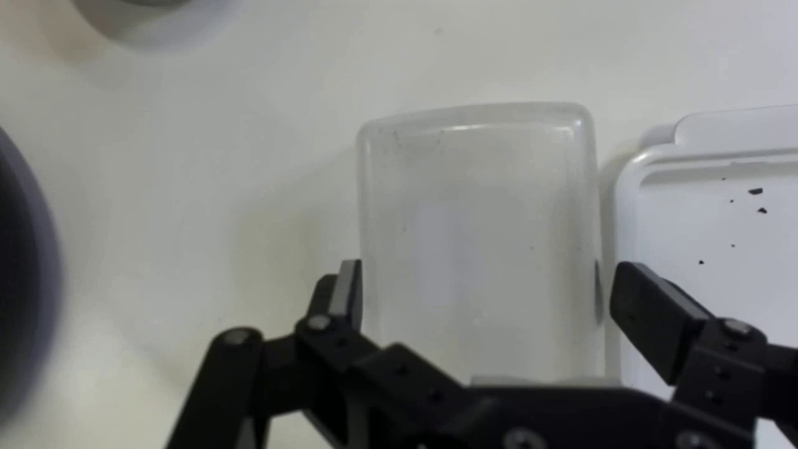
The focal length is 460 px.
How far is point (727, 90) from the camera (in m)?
0.19
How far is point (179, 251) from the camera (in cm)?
24.4
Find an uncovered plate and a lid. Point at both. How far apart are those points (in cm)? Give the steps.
Uncovered plate: pixel (679, 206), depth ≈ 19.2 cm
Lid: pixel (474, 231), depth ≈ 20.8 cm
Gap in the image plane ≈ 8.4 cm
Depth gap = 20.8 - 19.2 = 1.6 cm
Distance = √(gap in the image plane² + depth gap²) = √(8.4² + 1.6²) = 8.6 cm
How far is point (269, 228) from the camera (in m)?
0.23
